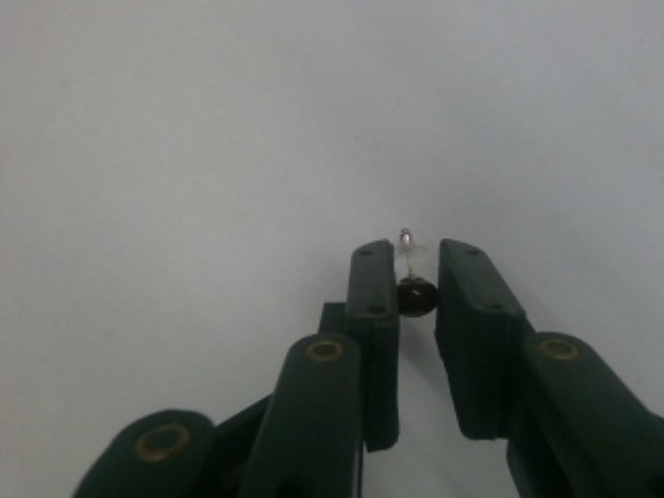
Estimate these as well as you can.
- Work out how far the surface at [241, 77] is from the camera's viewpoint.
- Approx. 13.5 cm
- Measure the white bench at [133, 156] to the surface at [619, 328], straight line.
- Approx. 14.5 cm
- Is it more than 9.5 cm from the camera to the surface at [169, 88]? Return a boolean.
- True
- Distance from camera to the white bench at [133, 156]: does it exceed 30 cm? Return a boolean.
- False
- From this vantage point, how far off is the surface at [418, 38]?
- Approx. 13.3 cm
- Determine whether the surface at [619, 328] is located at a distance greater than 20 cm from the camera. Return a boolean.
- False
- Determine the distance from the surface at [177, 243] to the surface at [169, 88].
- Approx. 4.6 cm
